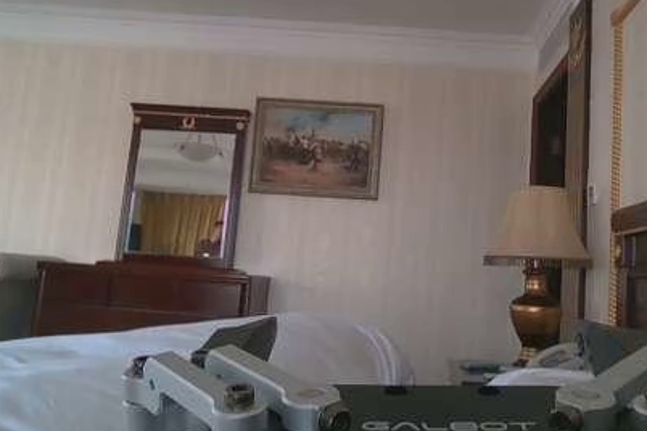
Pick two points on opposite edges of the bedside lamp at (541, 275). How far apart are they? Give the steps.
True span ≈ 57.2 cm
Opposite edges: (515, 193), (559, 331)
Span in the image = √((559 − 515)² + (331 − 193)²) = 145 px
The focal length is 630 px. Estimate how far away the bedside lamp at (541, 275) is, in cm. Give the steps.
Depth = focal length × true span / span in the image = 630 × 57.2 / 145 = 248.5 cm
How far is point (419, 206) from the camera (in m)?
3.869
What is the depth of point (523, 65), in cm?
400.6
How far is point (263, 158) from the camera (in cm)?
390.2
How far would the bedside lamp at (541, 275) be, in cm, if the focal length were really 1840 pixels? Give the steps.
Depth = focal length × true span / span in the image = 1840 × 57.2 / 145 = 725.8 cm
